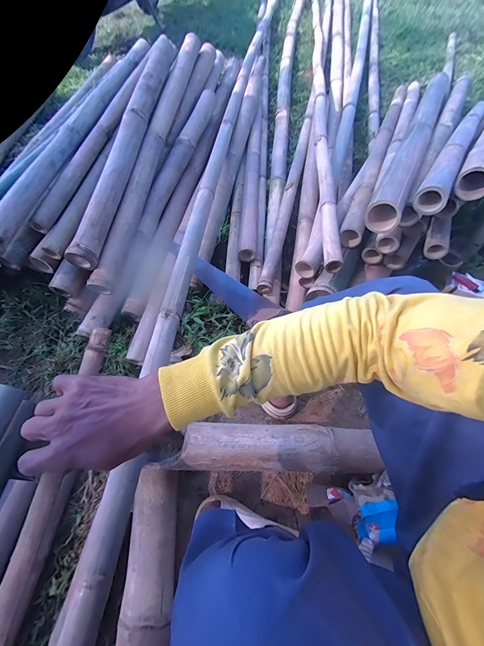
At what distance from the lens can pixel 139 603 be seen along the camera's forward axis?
0.47m

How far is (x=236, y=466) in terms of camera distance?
541 mm

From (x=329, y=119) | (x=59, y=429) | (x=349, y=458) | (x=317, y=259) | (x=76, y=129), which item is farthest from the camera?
(x=329, y=119)

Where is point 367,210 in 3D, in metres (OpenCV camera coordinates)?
(0.257, -0.229, 0.564)

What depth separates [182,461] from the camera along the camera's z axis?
0.53 meters

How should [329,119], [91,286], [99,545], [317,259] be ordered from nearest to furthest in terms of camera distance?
[99,545] → [317,259] → [91,286] → [329,119]

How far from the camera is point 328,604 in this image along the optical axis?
21.2 centimetres

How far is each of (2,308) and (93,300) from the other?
31.2 centimetres

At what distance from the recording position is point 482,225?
933 millimetres

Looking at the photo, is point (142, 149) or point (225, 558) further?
point (142, 149)

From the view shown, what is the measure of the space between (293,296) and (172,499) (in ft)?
2.02

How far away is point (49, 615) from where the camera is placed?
50.9 cm

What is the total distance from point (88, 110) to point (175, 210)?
0.42 m

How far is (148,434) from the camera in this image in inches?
10.24

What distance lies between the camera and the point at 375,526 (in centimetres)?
47.0

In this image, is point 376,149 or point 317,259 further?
point 376,149

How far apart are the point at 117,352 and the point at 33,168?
535 millimetres

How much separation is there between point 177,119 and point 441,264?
107.2 centimetres

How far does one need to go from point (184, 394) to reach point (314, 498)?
0.45 metres

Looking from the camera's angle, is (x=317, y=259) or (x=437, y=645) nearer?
(x=437, y=645)

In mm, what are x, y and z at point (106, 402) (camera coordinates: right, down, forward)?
(-126, 74, 257)

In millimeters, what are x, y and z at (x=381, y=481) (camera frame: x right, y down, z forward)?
(278, 316, 550)

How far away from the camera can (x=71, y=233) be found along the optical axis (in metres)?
0.77
